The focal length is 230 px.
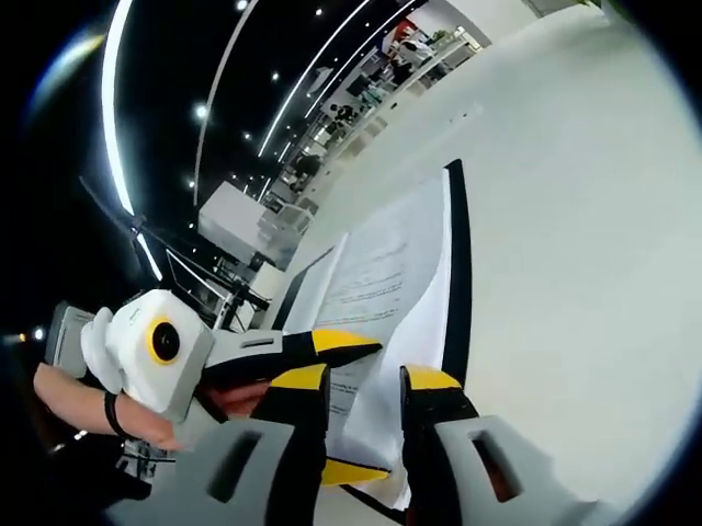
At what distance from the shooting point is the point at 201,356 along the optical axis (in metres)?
0.123

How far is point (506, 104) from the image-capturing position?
0.642ft

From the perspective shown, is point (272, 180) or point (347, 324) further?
point (272, 180)

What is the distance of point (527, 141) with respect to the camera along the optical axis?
14.4 cm

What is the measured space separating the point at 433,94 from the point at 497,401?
755 millimetres

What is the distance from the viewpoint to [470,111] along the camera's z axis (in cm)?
27.0

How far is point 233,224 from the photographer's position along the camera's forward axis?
13.411 ft

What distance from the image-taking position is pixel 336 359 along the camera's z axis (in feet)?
0.516

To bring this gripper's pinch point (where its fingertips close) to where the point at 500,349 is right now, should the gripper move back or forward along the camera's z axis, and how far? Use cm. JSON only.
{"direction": "back", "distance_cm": 2.9}

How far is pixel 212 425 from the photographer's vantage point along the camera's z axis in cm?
9.7

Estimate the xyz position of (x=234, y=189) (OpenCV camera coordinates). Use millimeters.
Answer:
(-2773, -1745, 4366)

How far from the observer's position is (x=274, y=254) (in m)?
4.265

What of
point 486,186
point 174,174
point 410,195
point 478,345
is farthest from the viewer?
point 174,174

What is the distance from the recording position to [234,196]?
4315 millimetres

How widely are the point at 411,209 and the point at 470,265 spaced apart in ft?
0.396

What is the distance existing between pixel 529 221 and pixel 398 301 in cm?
11.3

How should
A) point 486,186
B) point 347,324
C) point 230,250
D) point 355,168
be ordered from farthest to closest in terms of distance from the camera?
point 230,250
point 355,168
point 347,324
point 486,186

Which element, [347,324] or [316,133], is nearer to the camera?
[347,324]

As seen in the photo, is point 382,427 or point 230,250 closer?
point 382,427

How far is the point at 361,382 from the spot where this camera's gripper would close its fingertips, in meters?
0.034

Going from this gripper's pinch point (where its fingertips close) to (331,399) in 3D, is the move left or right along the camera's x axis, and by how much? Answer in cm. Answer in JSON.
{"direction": "left", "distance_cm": 2.7}

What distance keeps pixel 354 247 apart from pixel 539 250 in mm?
238

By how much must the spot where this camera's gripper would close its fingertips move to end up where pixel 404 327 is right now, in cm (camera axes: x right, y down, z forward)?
(2.6, -2.1, 2.8)

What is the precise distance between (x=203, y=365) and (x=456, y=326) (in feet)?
0.562

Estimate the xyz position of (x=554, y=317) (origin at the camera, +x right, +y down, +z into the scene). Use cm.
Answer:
(9.2, 2.3, 7.9)

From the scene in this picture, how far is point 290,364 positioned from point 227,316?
57.1cm

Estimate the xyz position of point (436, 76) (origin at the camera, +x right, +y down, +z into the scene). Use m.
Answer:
(1.362, -3.440, 2.915)
